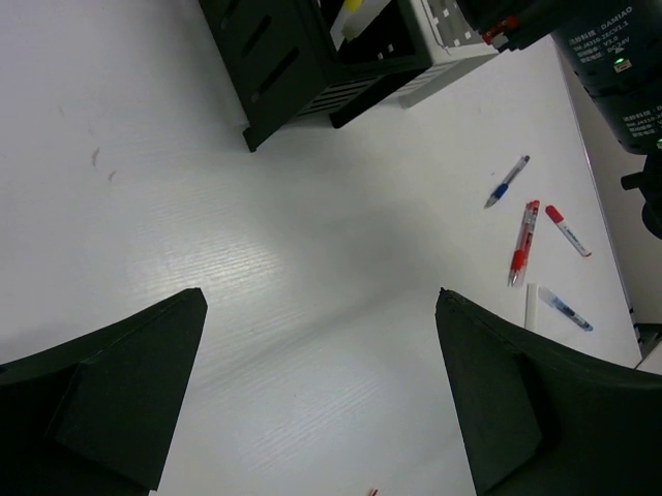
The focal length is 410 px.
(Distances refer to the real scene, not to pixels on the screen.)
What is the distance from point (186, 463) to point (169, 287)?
131mm

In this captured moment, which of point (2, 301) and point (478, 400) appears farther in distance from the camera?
point (2, 301)

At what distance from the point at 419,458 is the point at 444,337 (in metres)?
0.336

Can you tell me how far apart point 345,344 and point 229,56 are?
27.3 cm

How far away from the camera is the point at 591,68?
22.7cm

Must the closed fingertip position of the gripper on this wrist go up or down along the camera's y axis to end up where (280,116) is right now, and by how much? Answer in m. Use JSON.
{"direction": "up", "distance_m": 0.119}

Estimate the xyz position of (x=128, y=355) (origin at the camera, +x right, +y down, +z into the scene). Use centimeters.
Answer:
(-4.9, 2.6, 9.6)

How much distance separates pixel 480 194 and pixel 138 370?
502mm

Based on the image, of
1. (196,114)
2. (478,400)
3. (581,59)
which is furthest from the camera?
(196,114)

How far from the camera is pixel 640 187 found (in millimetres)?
251

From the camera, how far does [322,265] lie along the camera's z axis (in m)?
0.384

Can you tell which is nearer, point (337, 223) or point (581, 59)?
point (581, 59)

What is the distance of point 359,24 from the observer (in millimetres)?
306

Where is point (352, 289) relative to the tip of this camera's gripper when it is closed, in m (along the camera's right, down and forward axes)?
(0.024, 0.022, 0.250)

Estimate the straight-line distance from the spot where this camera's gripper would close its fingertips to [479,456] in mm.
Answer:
72

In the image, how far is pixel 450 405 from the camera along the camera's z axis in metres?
0.449

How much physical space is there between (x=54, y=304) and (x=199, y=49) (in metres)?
0.234

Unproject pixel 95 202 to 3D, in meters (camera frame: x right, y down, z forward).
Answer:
(-0.171, -0.033, 0.288)

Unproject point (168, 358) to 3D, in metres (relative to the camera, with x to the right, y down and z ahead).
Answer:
(-0.049, 0.032, 0.119)

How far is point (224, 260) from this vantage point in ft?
1.095

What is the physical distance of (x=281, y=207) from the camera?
370 mm

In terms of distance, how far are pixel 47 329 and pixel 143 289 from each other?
63 millimetres

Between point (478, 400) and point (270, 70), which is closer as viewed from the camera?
point (478, 400)

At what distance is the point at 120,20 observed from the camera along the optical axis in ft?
1.032

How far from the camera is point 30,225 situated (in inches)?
10.46

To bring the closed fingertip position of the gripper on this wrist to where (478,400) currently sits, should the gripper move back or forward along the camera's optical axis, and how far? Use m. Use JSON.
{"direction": "back", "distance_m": 0.042}

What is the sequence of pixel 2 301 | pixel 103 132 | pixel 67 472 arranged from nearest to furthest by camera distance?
pixel 67 472 < pixel 2 301 < pixel 103 132
